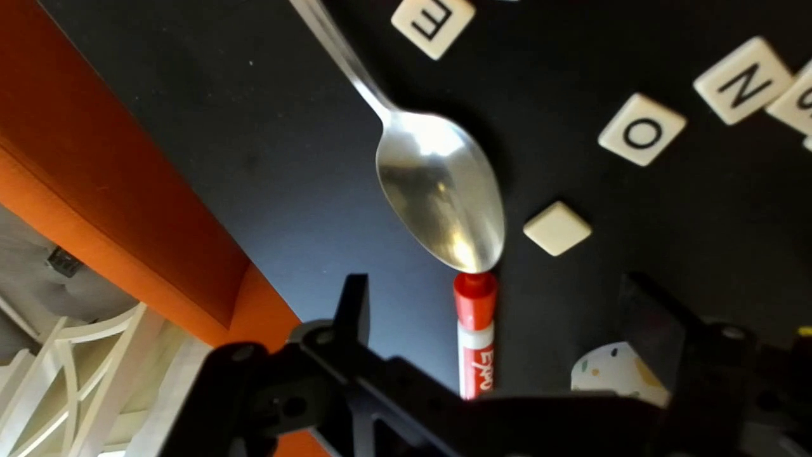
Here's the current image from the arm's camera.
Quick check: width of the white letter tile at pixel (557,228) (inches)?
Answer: 0.8 in
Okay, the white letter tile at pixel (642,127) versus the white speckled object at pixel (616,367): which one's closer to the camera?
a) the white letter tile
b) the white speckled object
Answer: a) the white letter tile
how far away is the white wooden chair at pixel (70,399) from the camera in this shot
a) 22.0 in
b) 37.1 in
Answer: b) 37.1 in
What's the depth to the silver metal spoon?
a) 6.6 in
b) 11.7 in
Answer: a) 6.6 in
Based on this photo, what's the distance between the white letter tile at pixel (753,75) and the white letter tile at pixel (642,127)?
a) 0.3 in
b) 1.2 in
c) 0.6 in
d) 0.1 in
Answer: b) 1.2 in
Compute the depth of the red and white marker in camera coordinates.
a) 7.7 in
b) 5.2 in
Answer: a) 7.7 in
